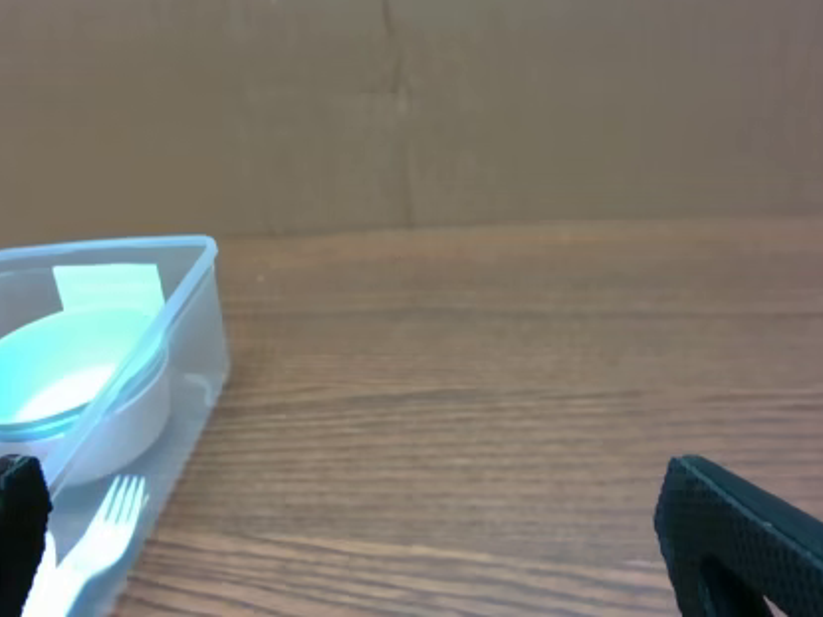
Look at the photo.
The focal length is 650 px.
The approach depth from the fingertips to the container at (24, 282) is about 0.34 m.
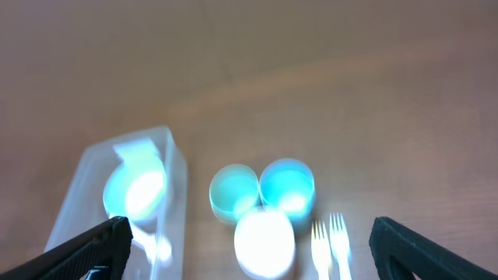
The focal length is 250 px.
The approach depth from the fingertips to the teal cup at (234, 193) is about 0.27 m.
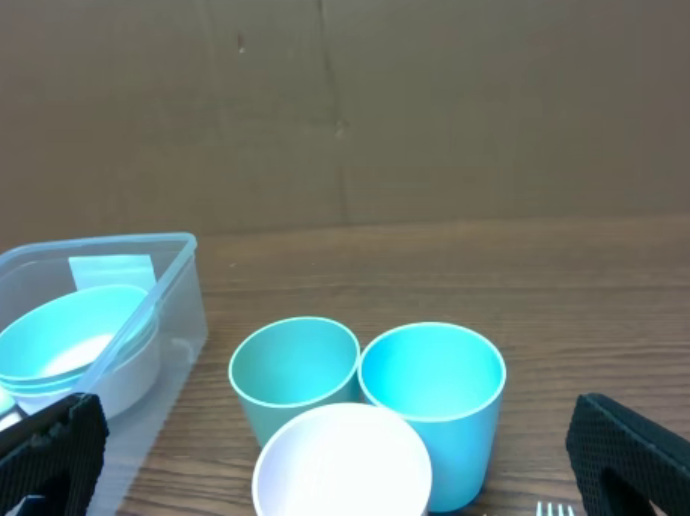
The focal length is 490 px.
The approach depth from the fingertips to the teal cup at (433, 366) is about 0.16 m.
